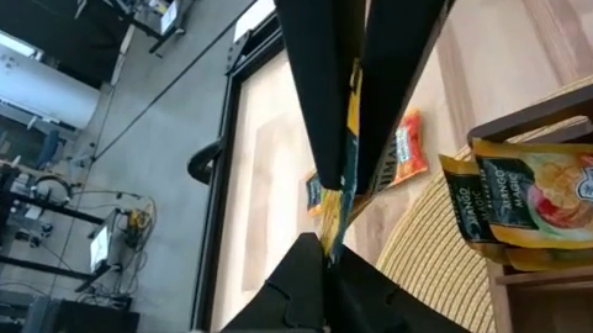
Is pixel (512, 300) or is pixel (460, 74) the farther one from the camera? Reply in plain English.
Answer:
Pixel (460, 74) is the farther one.
Is pixel (86, 286) nearer the camera than pixel (165, 271), or is it the reverse? Reply in plain English.
Answer:
Pixel (165, 271) is closer.
Estimate the distance from the camera to pixel (371, 42). In centimeters, please. Reply in plain English.
Answer:
Around 6.9cm.
Give me the depth of pixel (459, 255). In centimeters, please. Reply in plain English.
Answer:
Looks like 26.9cm.
Work out how far pixel (506, 70) is from the camera's viewpoint. In centimeters, please. Reply in plain English.
Answer:
I'd say 29.4cm.
Please compute the straight-line distance between pixel (512, 300) and pixel (86, 286). In centimeters, please. Reply in plain English.
Answer:
About 320.6cm.
From pixel (371, 42), how far is pixel (460, 74), in centimeters? Reply in plain English.
Answer:
That's roughly 28.5cm.
